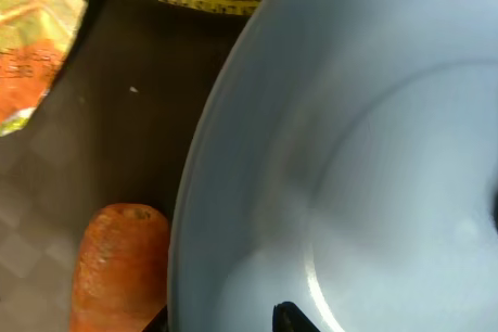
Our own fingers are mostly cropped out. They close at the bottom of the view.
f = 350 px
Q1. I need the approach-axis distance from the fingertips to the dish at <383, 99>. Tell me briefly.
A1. Still 4.2 cm.

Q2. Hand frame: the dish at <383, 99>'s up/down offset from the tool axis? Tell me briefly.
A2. Go 5.1 cm up.

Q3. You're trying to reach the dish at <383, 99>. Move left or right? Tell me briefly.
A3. Right, judging by the image.

